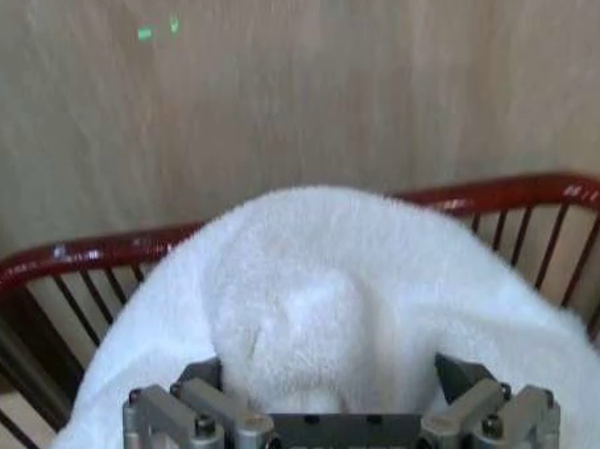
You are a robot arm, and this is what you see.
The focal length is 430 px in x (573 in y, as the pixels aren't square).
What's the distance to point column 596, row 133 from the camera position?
The depth is 0.30 meters.
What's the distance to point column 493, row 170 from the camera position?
The depth is 0.31 meters.
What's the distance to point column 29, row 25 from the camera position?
The depth is 0.25 meters.
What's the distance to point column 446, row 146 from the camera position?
The depth is 0.30 meters.
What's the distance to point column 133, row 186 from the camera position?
The depth is 0.31 meters.
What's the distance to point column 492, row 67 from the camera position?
The depth is 0.27 meters.
